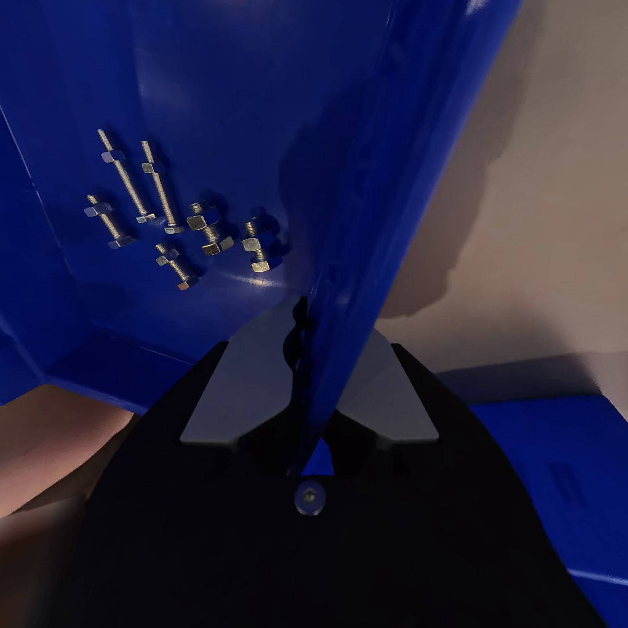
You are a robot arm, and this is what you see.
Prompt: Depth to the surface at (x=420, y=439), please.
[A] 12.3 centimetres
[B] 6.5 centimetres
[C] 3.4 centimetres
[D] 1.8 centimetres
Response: B

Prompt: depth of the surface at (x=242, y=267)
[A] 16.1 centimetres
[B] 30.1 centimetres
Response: A

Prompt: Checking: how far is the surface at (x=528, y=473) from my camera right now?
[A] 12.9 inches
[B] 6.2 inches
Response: B

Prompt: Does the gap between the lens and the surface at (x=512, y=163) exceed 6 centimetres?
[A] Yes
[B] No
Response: A

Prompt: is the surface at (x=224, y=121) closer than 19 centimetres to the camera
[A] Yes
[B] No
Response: A

